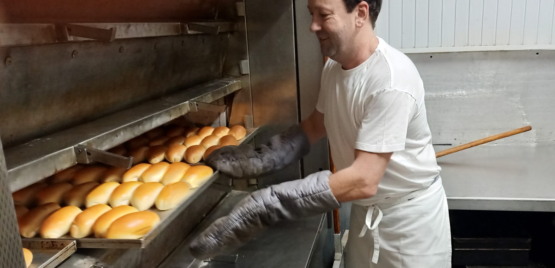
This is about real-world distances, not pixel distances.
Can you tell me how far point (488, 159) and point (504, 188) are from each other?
0.40 metres

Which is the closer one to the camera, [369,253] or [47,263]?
[47,263]

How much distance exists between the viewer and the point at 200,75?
1.82 m

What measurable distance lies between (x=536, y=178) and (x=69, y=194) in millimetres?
2081

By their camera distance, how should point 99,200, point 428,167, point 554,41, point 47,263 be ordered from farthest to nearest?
point 554,41 > point 428,167 > point 99,200 > point 47,263

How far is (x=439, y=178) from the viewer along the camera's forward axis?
1.65m

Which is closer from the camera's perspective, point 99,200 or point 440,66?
point 99,200

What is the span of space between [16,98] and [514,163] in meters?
2.33

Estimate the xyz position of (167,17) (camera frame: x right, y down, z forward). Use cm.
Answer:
(-41, -43, 149)

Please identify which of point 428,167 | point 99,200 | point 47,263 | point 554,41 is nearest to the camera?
point 47,263

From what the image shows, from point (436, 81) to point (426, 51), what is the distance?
0.21m

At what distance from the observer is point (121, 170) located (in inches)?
52.8

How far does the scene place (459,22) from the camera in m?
2.30

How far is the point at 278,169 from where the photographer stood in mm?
1673

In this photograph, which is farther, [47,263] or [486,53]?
[486,53]

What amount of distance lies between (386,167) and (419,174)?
0.16 metres

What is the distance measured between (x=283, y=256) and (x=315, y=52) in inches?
36.3

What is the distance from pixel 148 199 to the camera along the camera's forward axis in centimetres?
116

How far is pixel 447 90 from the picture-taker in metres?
2.43

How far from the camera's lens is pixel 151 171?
134 cm

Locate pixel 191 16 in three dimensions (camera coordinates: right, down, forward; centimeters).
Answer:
(-36, -49, 167)

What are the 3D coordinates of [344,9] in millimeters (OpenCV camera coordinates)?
(215, -397, 1275)

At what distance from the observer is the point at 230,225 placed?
1.22 m
